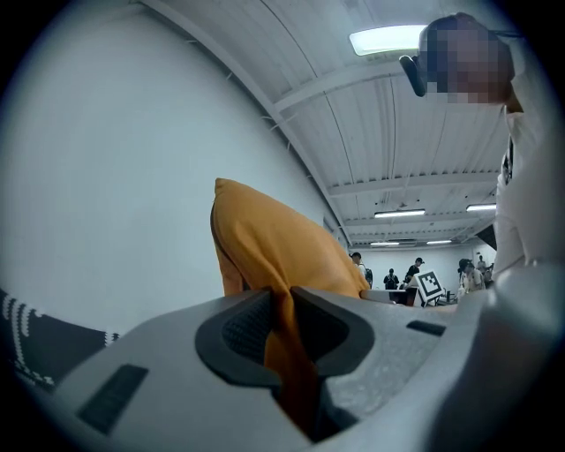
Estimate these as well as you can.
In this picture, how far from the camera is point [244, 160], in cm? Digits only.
108.1

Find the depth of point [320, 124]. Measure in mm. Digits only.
1430

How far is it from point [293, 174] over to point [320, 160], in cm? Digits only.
61.0

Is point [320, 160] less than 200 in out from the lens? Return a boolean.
true

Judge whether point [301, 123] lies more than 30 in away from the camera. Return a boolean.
true

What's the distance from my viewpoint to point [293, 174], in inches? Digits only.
71.7

